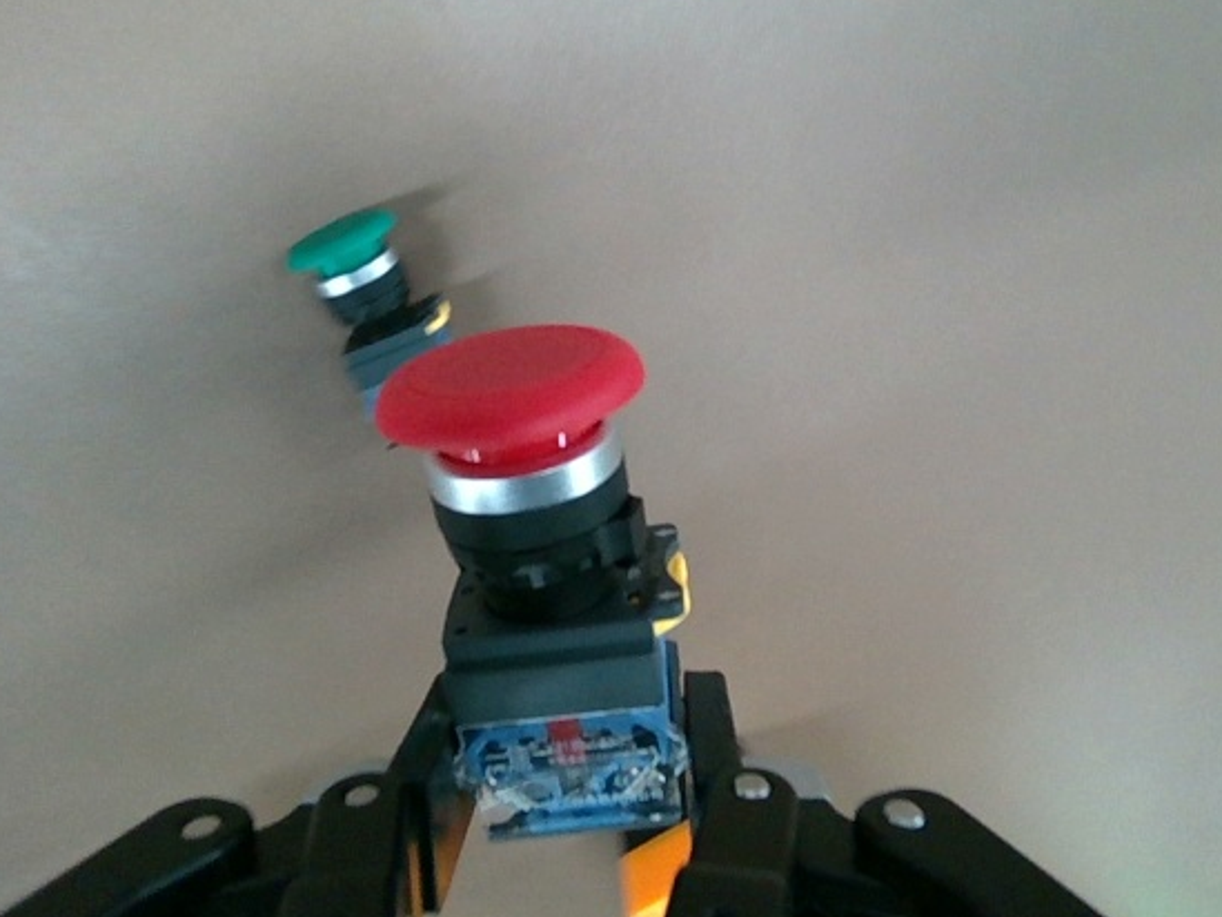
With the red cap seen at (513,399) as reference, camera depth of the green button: farther.
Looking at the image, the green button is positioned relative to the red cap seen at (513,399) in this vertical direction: up.
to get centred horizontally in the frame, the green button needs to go right.
